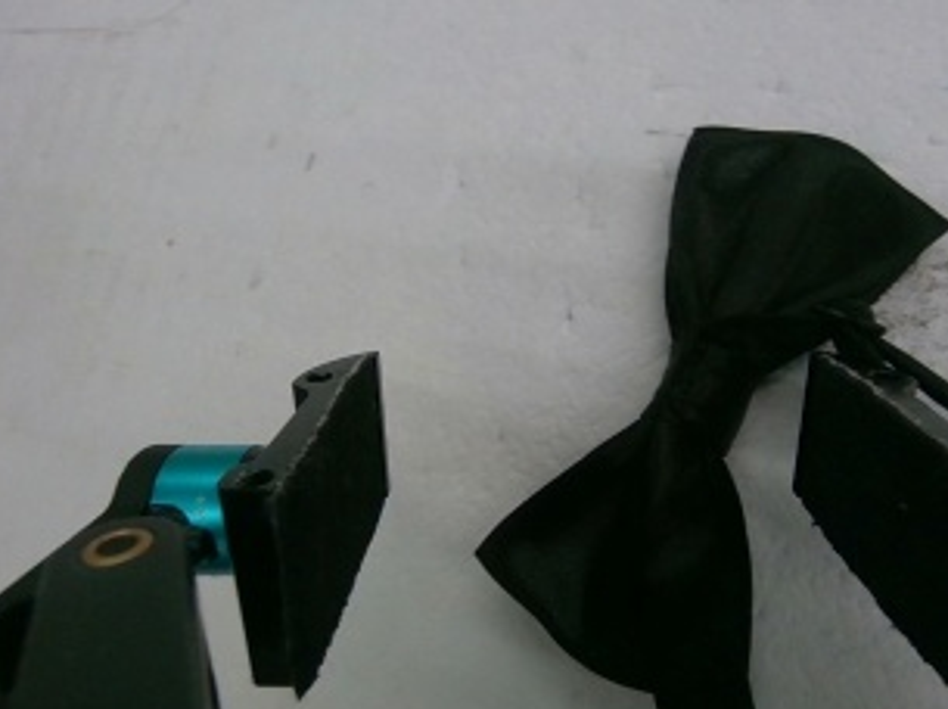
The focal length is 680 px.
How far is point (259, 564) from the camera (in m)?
0.066
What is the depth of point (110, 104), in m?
0.195
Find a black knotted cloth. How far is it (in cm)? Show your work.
Pixel: (800, 231)
Opposite edges: (606, 676), (809, 135)
Size in the image = sqrt((809 - 606)**2 + (676 - 135)**2) = 578 px
True size ~ 10.0 cm
Depth = focal length * true size / size in the image = 680 * 10.0 / 578 = 11.8 cm
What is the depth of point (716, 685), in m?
0.108
